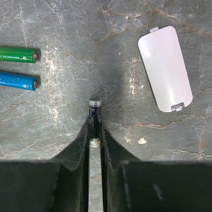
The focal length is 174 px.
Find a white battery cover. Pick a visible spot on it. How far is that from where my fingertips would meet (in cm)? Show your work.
Where the fingertips would meet: pixel (94, 128), depth ≈ 14.9 cm
White battery cover: pixel (165, 67), depth ≈ 12.8 cm
Ahead = object depth - fingertip depth = 12.8 - 14.9 = -2.1 cm
Right of the fingertips ≈ 5.2 cm
Down from the fingertips ≈ -4.7 cm
Straight-line distance = √(ahead² + right² + down²) = √((-2.1)² + 5.2² + (-4.7)²) = 7.3 cm
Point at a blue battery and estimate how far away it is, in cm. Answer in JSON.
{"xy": [8, 79], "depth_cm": 13.1}
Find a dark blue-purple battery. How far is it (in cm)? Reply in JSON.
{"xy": [95, 116], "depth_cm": 13.8}
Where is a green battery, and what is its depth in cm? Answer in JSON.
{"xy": [7, 53], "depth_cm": 12.4}
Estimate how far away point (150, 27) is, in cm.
12.3
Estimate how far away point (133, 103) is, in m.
0.144
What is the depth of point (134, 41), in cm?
12.7
